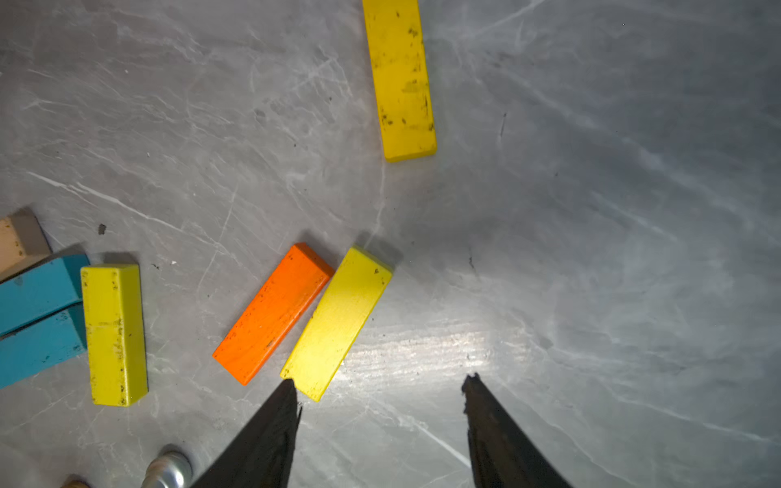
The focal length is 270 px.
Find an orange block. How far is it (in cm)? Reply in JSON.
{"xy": [302, 273], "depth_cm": 16.6}
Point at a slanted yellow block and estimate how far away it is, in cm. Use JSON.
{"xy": [110, 282], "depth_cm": 18.0}
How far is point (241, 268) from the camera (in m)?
0.185
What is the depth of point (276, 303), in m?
0.169
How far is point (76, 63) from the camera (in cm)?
18.6
